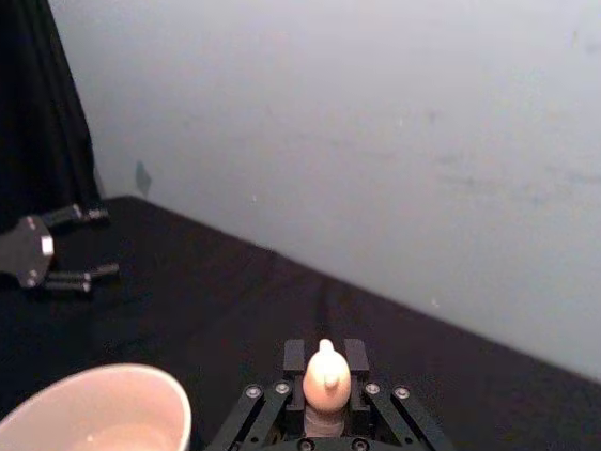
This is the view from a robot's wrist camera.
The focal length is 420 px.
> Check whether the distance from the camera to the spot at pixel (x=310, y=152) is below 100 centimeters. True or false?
true
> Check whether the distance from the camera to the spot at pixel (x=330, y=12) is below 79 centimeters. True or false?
true
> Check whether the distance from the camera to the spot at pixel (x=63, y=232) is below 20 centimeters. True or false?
false
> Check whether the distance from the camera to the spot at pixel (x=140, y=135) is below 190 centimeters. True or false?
true
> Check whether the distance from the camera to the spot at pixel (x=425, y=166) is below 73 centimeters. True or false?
true
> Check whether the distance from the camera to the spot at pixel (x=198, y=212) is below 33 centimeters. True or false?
false
